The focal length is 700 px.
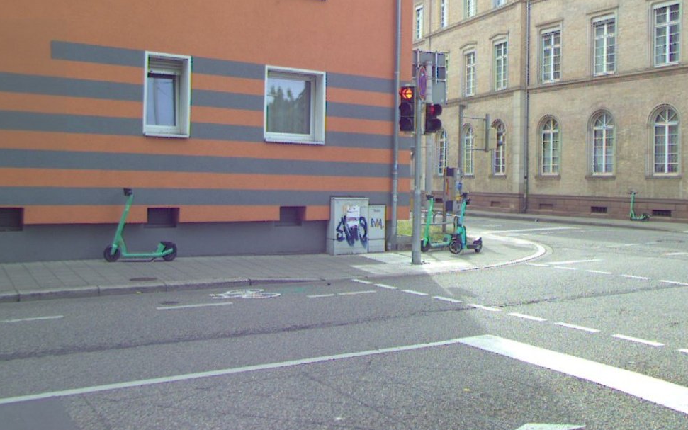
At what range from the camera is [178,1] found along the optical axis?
472 inches

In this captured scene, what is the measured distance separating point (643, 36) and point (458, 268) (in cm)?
2137

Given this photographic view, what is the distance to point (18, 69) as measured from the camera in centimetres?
1119

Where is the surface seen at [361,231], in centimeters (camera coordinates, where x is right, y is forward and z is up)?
(35, 1403, -31)

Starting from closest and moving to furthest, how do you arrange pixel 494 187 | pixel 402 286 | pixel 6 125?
pixel 402 286, pixel 6 125, pixel 494 187

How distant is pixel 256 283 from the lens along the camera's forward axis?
32.2 feet

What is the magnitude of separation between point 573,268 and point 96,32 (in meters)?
8.68

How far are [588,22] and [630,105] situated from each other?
443 centimetres

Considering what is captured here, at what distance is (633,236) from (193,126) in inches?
470

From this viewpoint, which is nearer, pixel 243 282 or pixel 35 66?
pixel 243 282

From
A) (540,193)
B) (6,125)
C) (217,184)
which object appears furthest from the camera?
(540,193)

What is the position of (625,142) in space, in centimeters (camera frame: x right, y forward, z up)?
(1181, 2925, 296)

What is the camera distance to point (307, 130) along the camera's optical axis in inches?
544

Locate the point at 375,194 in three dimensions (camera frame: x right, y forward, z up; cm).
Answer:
(64, 1437, 42)

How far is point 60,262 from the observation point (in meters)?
10.5

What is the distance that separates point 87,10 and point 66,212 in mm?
3194

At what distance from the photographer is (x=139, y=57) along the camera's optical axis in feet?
38.4

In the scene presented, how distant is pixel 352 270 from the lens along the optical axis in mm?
11457

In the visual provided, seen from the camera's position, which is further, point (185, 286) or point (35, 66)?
point (35, 66)

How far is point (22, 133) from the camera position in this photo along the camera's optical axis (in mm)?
10827

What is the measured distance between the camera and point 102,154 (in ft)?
37.6

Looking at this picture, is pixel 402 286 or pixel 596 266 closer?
pixel 402 286

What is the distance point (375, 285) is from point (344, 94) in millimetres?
5481
